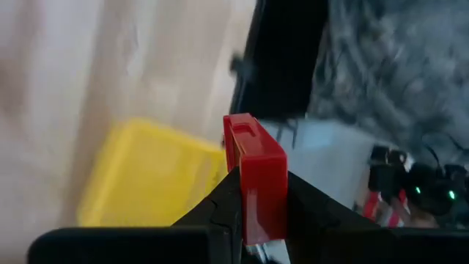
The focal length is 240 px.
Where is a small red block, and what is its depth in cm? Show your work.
Position in the image: (252, 172)
Endpoints: (240, 180), (287, 174)
Apparent size = √((287 − 240)² + (180 − 174)²) = 47 px
Physical size ≈ 1.6 cm
Distance from the camera = focal length × physical size / apparent size = 240 × 1.6 / 47 = 8.2 cm
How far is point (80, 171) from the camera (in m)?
0.207
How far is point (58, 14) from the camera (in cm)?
16.8
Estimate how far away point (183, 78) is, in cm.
26.3
